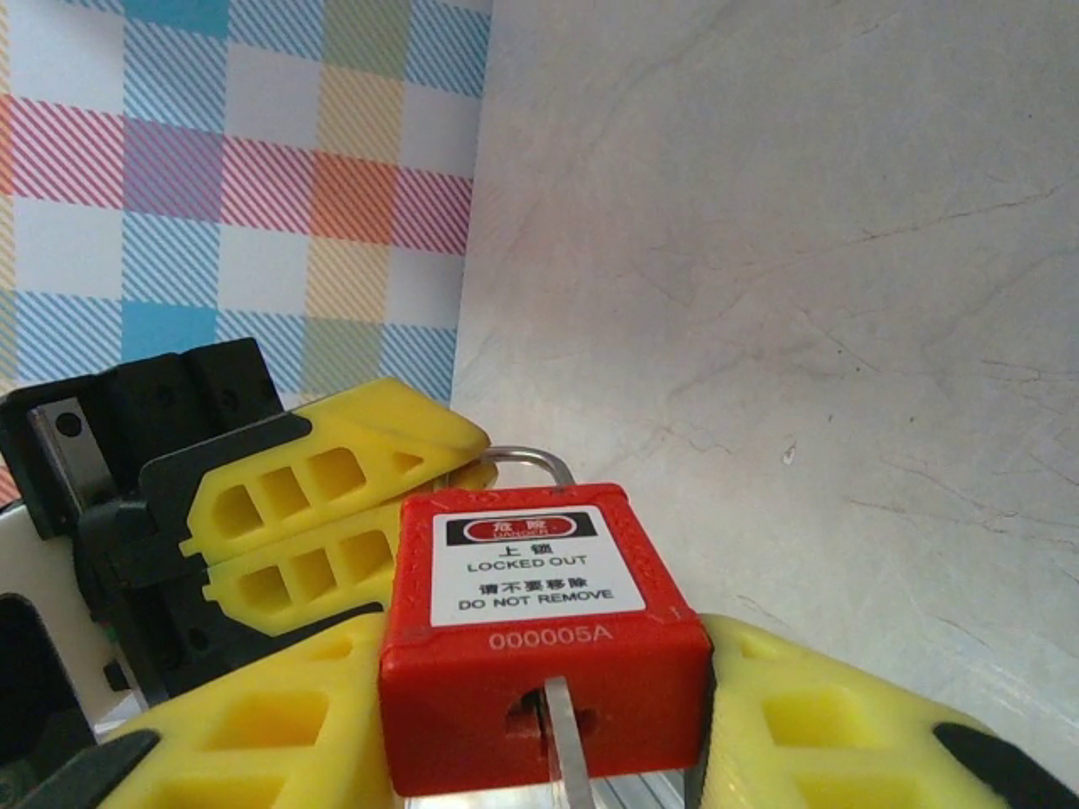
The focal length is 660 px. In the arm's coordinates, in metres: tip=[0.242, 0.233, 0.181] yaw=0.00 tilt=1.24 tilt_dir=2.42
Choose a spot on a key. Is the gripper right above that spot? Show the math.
Key: at (569, 742)
Where the gripper would land: right of the image
Gap right in the image ≈ 0.021 m, after correcting for the viewing angle (in raw pixels, the point is left of the landing spot)
Gap up in the image ≈ -0.006 m
Image right, in the arm's axes = (cos(yaw), sin(yaw)) = (cos(0.00), sin(0.00)) = (1.000, 0.000)
Image up, in the arm's axes = (-sin(yaw), cos(yaw)) = (0.000, 1.000)
Move = gap right * image right + gap up * image up = 0.021 * (1.000, 0.000) + (-0.006) * (0.000, 1.000) = (0.021, -0.006) m
New position = tip + move = (0.242, 0.233) + (0.021, -0.006) = (0.263, 0.227) m
Length of the move = sqrt(0.021^2 + (-0.006)^2) = 0.022 m
Lined up (within 0.02 m)? 0.022 >= 0.02, so no
